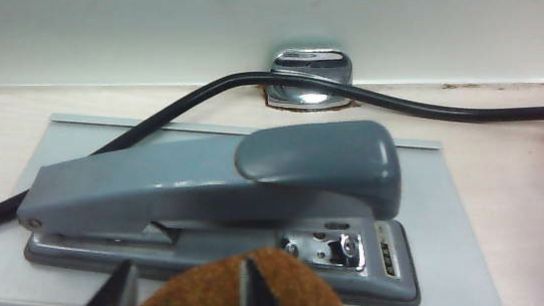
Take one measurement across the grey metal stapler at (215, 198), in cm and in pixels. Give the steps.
Real size ≈ 11.6 cm
Endpoints: (35, 181), (395, 216)
Size in the image = √((395 - 35)² + (216 - 181)²) = 362 px
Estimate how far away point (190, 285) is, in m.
0.11
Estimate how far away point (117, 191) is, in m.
0.14
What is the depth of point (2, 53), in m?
0.23
